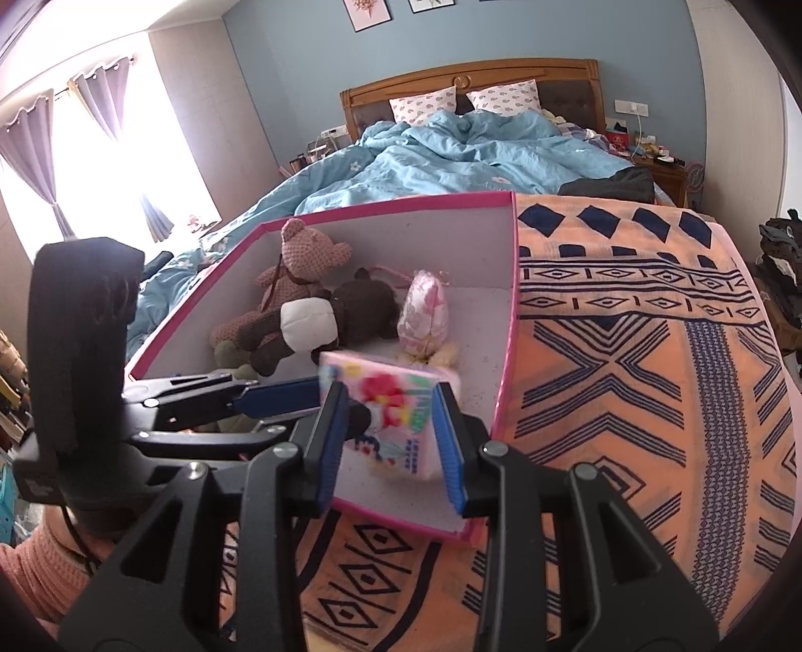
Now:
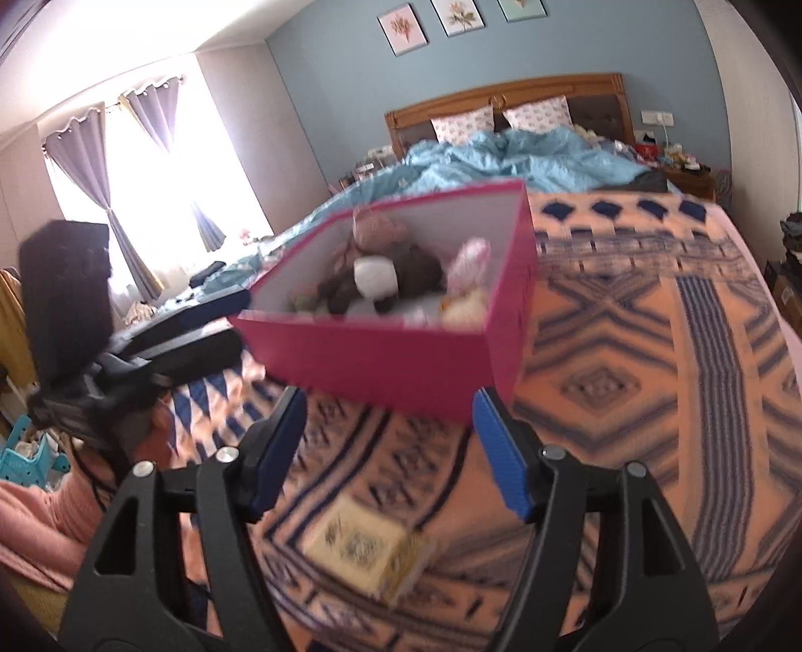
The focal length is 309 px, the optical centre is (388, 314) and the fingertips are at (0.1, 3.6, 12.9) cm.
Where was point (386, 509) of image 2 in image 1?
[342, 629]
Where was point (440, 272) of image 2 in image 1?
[392, 309]
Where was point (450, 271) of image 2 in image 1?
[401, 315]
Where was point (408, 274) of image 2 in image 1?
[352, 312]
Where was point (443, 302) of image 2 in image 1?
[398, 357]
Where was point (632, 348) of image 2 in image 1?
[638, 431]
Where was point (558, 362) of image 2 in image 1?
[549, 452]
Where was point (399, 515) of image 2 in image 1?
[358, 638]
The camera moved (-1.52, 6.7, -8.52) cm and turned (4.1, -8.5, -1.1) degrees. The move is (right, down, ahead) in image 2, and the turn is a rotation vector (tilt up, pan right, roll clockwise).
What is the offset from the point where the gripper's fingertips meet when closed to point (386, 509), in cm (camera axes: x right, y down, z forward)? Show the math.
Same point in image 1: (342, 629)
Lens distortion: too large to triangulate
Depth ≈ 19.2 cm
Right of the camera ≈ -0.1 cm
Down from the camera ≈ 14.1 cm
Offset = (right, down, depth) − fingertips = (-0.1, 14.1, 19.2) − (0.1, 3.6, 12.9) = (-0.2, 10.5, 6.3) cm
Between the fingers? no
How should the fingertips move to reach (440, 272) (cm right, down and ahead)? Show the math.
Same point in image 1: (392, 309)
Lens distortion: small
Without the rotation = (392, 309) rotated by (-4.1, 8.5, 1.1) degrees = (438, 332)
Disparity in y = 332 − 272 = 60 px
Pixels from centre = 332 − 314 = 18 px
Depth = (focal length × move down − pixels from centre × move ahead) / disparity = (309 × 6.7 − 18 × (-8.52)) / 60 = (2070.3 − (-153.36)) / 60 = 2223.66 / 60 = 37.1 cm
Right of the camera = (x − centre x) × depth / focal length = (440 − 388) × 37.1 / 309 = 6.2 cm
Down from the camera = (y − centre y) × depth / focal length = (272 − 314) × 37.1 / 309 = -5.0 cm
Offset = (right, down, depth) − fingertips = (6.2, -5.0, 37.1) − (0.1, 3.6, 12.9) = (6.1, -8.6, 24.2) cm
Between the fingers? no
